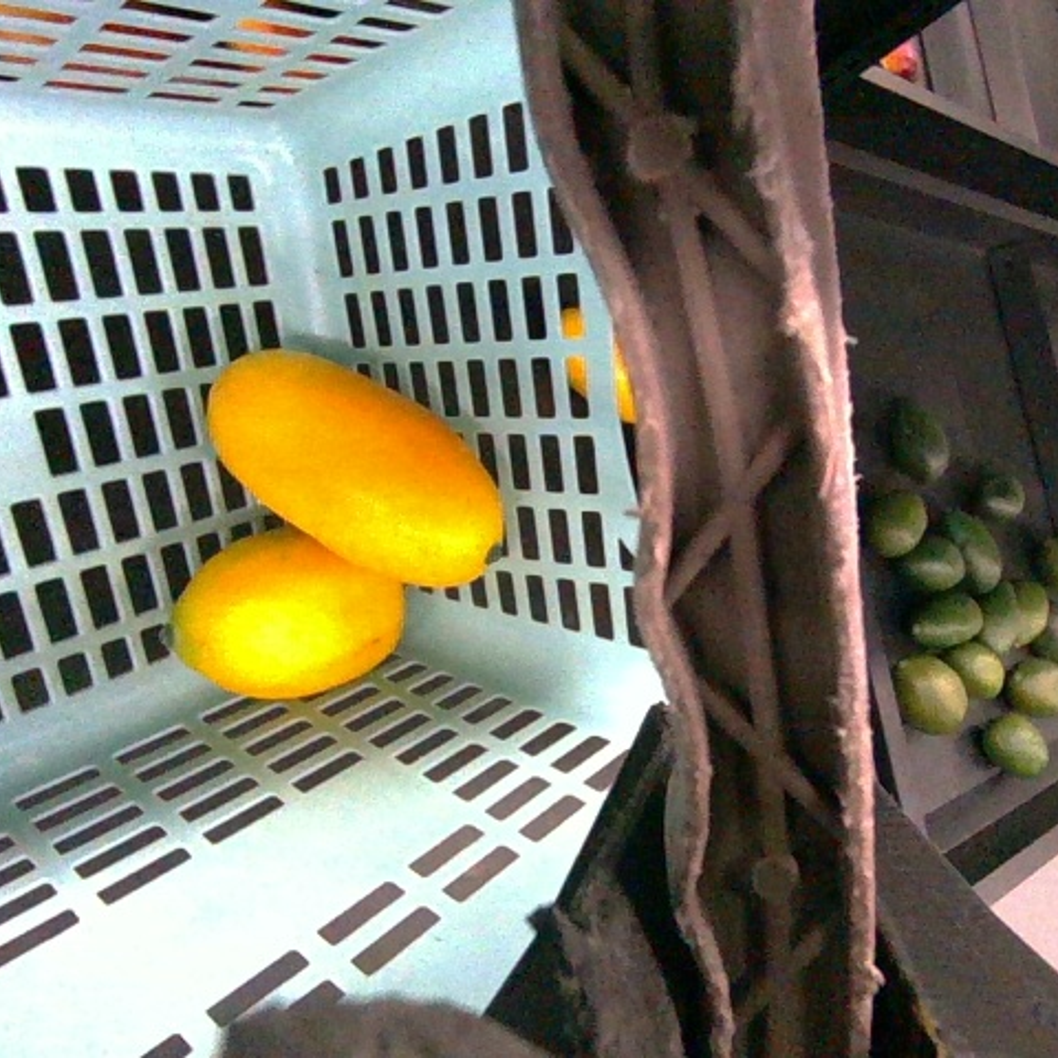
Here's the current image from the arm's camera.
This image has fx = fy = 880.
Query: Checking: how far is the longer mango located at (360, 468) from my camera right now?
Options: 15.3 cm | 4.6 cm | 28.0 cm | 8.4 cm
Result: 28.0 cm
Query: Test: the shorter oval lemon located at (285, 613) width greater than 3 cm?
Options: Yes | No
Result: Yes
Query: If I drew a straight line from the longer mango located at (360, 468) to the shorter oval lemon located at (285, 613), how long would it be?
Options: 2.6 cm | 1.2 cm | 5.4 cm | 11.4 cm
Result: 5.4 cm
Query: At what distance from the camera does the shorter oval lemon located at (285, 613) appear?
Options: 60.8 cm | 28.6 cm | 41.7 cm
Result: 28.6 cm
